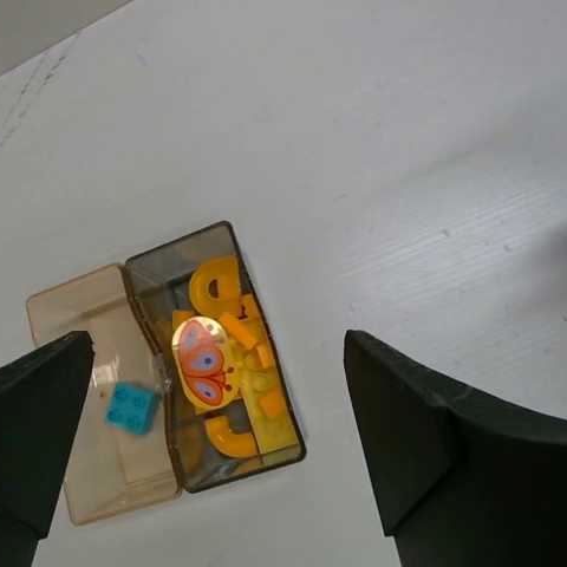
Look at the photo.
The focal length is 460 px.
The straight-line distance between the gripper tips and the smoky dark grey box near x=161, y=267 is 0.205 metres.
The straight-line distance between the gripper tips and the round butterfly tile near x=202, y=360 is 0.164 metres.
